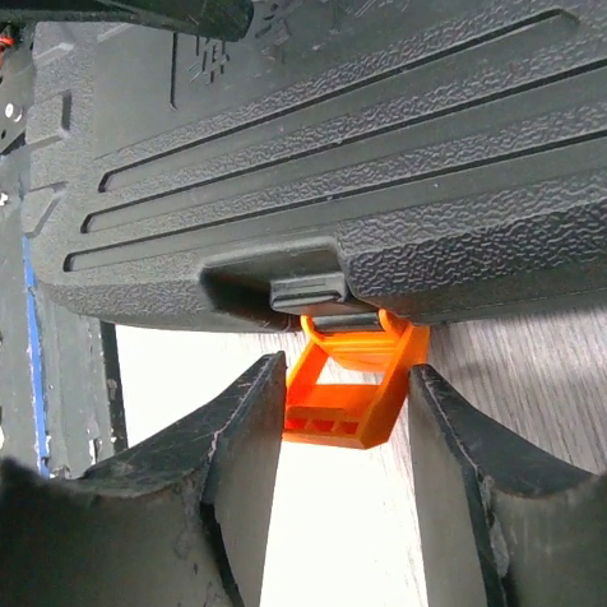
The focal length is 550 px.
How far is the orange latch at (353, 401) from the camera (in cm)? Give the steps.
Physical size ≈ 3.1 cm
Edges: (349, 446), (361, 332)
Apparent size = √((361 − 349)² + (446 − 332)²) = 115 px
Depth = focal length × physical size / apparent size = 550 × 3.1 / 115 = 14.8 cm
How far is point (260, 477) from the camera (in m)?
0.10
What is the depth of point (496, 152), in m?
0.10
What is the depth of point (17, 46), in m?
0.34
